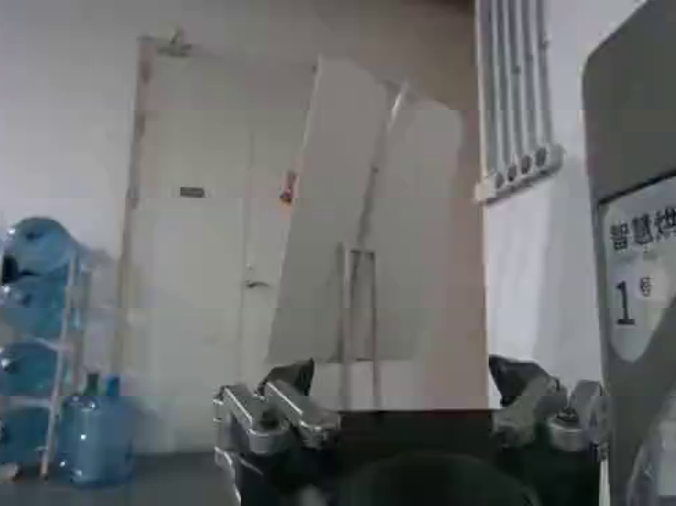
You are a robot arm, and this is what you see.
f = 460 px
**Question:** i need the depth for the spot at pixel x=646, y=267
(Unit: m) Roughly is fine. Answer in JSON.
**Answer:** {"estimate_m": 0.3}

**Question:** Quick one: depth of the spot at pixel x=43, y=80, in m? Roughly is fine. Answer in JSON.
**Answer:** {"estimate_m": 3.2}

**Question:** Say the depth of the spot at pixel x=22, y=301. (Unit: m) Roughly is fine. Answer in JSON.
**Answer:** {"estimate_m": 2.5}

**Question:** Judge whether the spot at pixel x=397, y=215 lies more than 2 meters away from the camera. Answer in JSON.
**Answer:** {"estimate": false}

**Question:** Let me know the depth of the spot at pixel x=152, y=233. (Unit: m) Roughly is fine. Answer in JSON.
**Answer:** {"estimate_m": 3.1}

